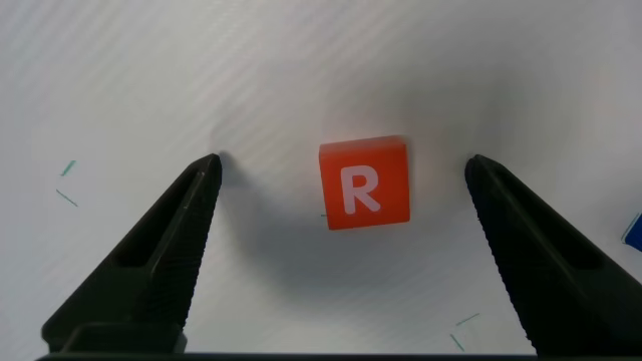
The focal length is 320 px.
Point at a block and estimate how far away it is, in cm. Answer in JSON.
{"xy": [364, 163], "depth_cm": 10.8}
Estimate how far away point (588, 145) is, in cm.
11.9
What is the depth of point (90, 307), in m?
0.066
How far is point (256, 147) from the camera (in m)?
0.124
